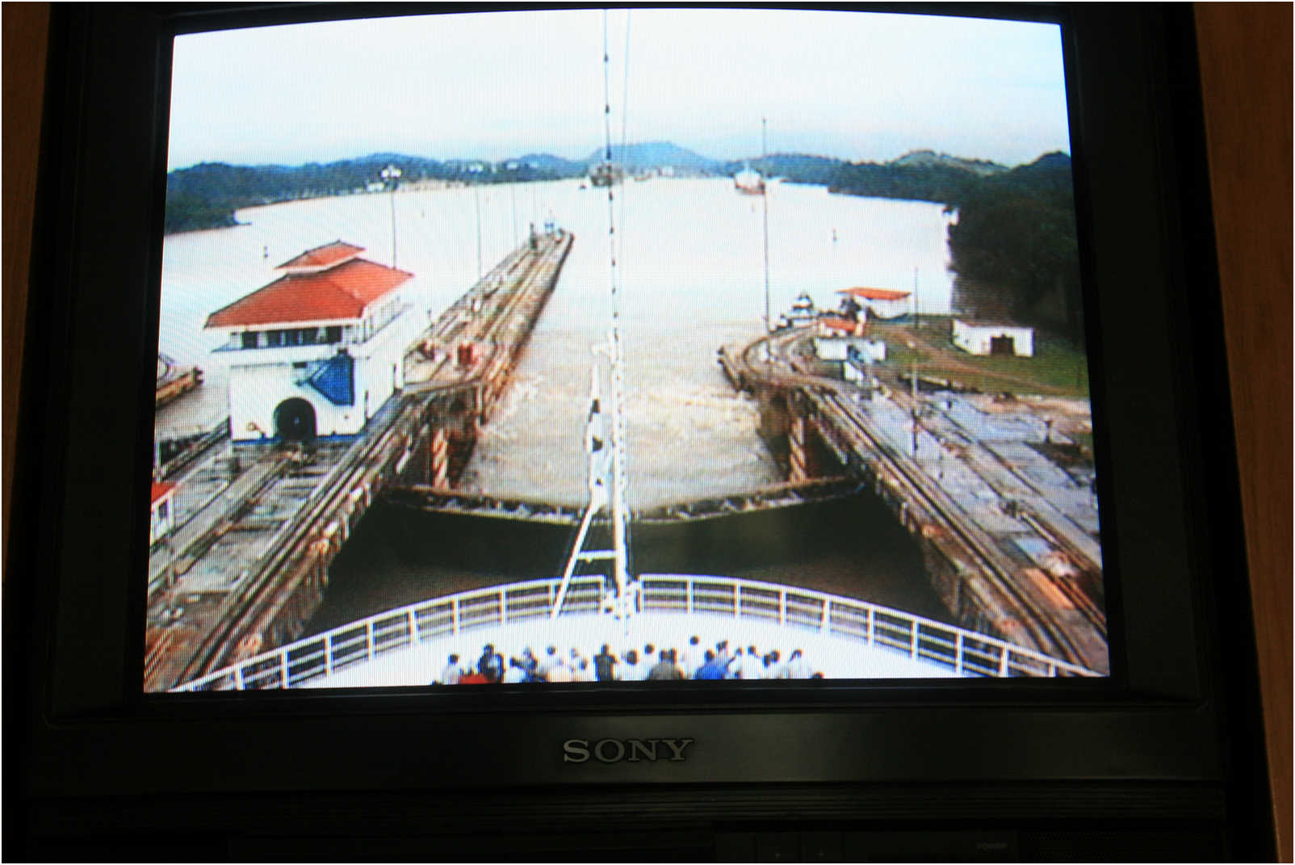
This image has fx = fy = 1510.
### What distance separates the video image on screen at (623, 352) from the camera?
25.7 inches

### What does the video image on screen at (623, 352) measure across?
15.7 inches

